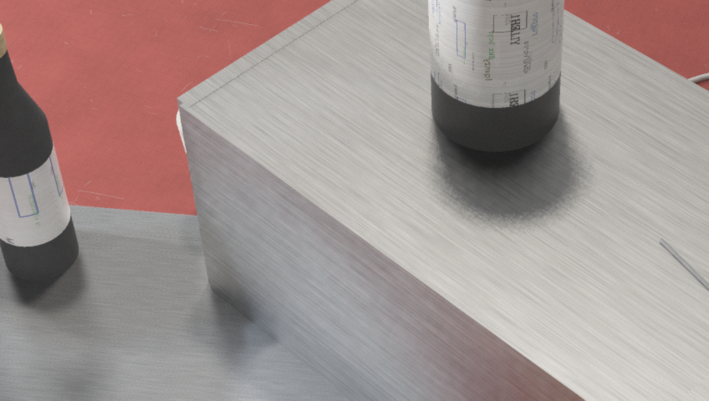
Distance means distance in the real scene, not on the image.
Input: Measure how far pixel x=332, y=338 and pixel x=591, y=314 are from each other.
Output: 23.7 cm.
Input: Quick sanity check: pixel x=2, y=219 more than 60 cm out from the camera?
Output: Yes.
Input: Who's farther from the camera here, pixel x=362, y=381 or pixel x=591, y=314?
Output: Pixel x=362, y=381.
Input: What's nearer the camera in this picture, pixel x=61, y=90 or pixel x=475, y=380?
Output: Pixel x=475, y=380.
